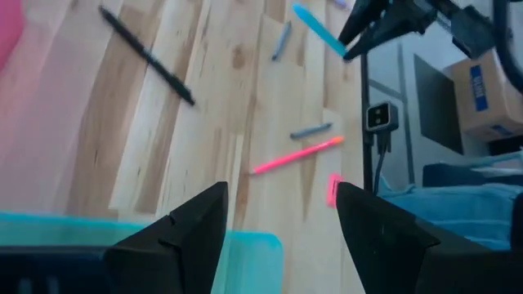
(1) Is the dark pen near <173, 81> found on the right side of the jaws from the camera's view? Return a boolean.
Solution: False
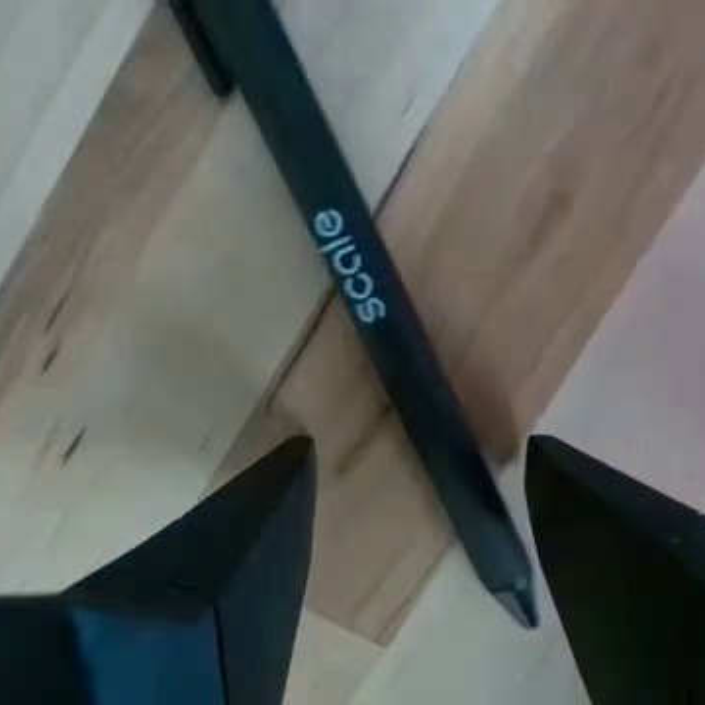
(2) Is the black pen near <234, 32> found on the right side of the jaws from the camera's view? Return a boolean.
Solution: False
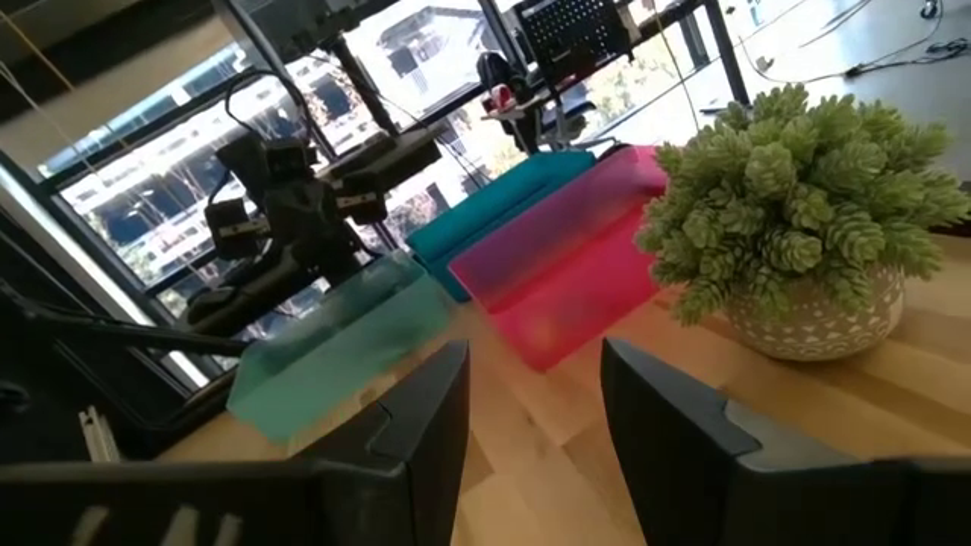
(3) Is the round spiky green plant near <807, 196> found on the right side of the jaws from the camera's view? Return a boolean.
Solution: True
